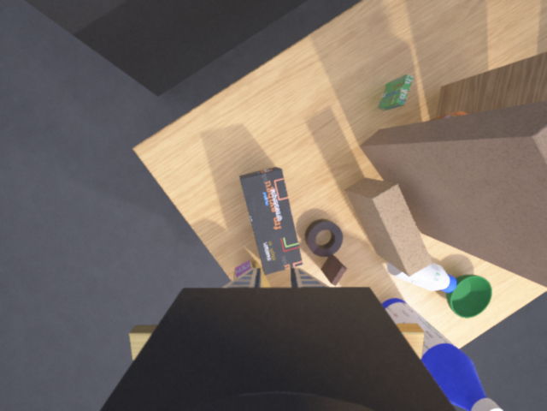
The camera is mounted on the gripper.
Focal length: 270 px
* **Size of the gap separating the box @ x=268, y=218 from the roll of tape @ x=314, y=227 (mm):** 20
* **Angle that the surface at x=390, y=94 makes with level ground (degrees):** 90
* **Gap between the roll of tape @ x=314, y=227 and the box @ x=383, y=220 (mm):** 39
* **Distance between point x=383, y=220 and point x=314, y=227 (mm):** 105
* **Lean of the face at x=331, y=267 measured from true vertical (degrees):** 0
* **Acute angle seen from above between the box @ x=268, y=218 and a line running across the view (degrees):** 77
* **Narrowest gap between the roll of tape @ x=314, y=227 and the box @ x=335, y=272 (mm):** 6
